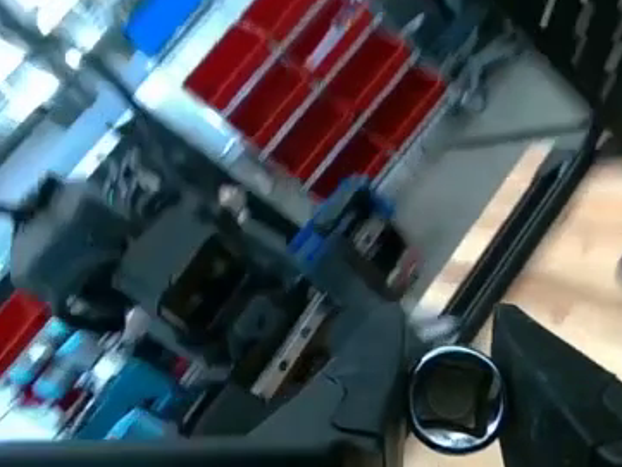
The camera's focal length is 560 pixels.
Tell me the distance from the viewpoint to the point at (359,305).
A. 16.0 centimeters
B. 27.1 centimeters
B.
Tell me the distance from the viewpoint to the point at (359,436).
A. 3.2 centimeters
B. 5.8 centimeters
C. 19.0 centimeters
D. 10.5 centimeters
B.
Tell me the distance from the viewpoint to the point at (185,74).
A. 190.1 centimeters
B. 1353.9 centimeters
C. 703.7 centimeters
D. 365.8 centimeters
D.
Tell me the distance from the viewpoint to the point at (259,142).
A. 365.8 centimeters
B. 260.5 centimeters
A.
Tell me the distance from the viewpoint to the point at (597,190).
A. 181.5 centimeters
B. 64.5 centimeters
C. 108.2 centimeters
B.
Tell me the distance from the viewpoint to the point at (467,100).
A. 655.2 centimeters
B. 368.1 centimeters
B.
